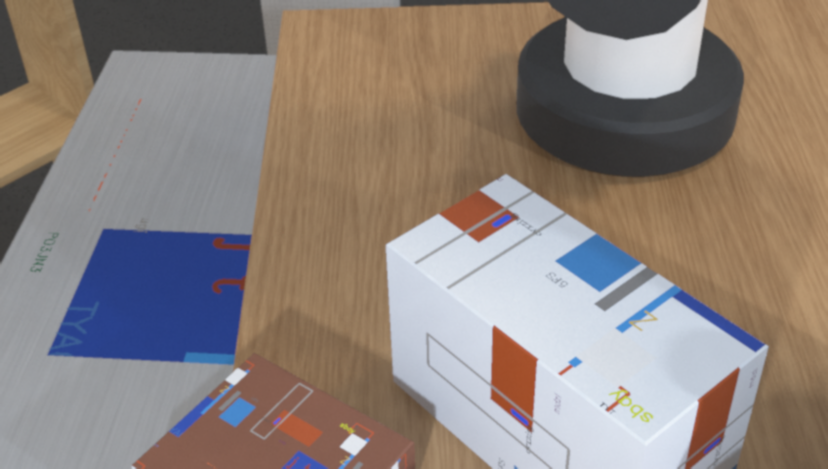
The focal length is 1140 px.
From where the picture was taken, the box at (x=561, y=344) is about 40.1 centimeters away.
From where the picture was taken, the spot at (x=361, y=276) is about 54.8 centimeters away.
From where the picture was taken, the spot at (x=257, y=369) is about 46.8 centimeters away.
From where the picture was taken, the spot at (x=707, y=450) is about 41.2 centimeters away.
